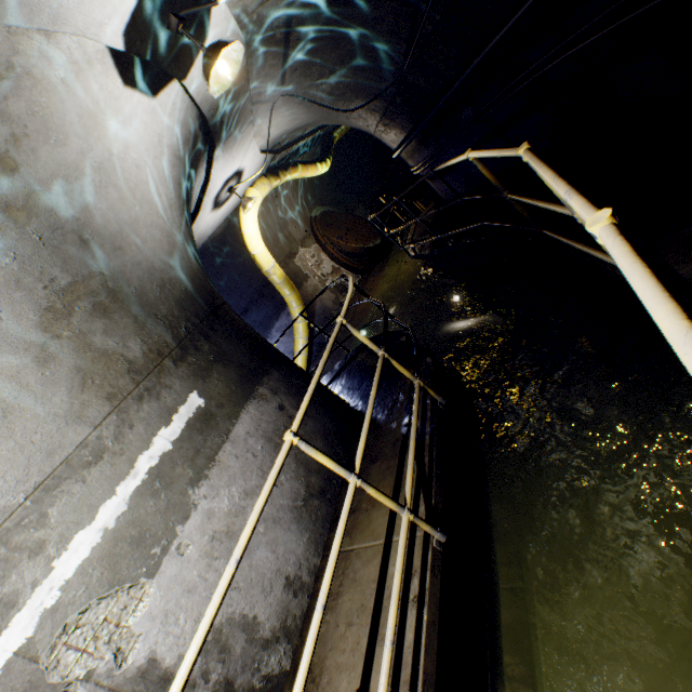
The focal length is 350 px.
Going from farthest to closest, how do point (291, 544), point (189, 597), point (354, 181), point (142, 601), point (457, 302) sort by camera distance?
point (354, 181) > point (457, 302) > point (291, 544) > point (189, 597) > point (142, 601)

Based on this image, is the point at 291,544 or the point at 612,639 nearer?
the point at 612,639

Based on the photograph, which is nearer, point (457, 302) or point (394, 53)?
point (394, 53)

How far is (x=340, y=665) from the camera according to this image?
7.59 ft

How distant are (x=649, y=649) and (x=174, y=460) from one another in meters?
3.37

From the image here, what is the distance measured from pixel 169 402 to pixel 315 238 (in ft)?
33.2

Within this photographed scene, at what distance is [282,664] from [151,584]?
47.1 inches

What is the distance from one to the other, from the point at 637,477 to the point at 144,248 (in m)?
4.55

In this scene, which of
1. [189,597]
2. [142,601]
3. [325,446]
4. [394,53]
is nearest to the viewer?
[142,601]

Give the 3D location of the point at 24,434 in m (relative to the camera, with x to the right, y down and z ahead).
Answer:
(-2.12, 0.58, 2.28)

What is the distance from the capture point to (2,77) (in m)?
2.02

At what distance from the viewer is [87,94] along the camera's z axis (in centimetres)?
256

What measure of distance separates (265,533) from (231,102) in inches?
203

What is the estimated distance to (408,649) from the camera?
2.00 metres

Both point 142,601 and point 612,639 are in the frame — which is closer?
point 612,639

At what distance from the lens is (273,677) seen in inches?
102

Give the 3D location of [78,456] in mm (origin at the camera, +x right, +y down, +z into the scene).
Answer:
(-1908, 790, 2467)

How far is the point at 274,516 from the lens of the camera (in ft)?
10.5

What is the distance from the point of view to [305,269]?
36.5 feet

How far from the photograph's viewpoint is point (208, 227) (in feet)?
24.1

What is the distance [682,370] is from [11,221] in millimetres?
4962

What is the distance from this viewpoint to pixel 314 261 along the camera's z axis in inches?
459

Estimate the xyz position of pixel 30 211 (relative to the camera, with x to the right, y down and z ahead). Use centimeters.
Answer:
(-217, -92, 238)
